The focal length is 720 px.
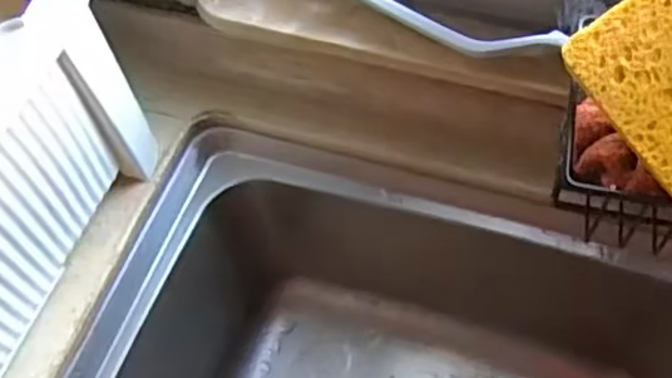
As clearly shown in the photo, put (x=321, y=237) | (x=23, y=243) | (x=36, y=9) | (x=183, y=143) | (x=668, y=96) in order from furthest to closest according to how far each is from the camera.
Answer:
1. (x=321, y=237)
2. (x=183, y=143)
3. (x=23, y=243)
4. (x=36, y=9)
5. (x=668, y=96)

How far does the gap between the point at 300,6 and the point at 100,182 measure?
0.602ft

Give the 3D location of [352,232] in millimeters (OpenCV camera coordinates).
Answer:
(18, 44, 734)

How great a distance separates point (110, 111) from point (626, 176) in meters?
0.334

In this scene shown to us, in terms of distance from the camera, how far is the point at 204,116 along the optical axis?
0.587 metres

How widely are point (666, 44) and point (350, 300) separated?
49.2 centimetres

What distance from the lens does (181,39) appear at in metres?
0.582

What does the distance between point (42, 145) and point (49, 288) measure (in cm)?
10.8

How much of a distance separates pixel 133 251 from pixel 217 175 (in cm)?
8.9

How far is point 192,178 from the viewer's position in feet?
1.922

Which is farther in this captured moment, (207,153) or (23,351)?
(207,153)

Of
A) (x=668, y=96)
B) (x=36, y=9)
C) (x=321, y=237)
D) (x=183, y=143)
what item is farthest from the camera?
(x=321, y=237)

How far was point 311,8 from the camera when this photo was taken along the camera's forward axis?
0.520 metres

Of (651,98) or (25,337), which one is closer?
(651,98)

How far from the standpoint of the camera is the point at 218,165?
593 millimetres

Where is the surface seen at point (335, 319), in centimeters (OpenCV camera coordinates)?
(0.1, 12.8, 72.6)

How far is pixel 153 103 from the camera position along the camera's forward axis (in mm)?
588

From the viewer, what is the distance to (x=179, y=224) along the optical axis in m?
0.578

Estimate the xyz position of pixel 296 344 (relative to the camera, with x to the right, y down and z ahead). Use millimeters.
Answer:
(-36, 150, 720)

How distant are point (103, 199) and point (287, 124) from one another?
0.483 feet

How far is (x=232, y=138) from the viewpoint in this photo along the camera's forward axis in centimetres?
59.1

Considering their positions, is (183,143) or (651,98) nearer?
(651,98)

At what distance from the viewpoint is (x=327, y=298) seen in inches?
28.68
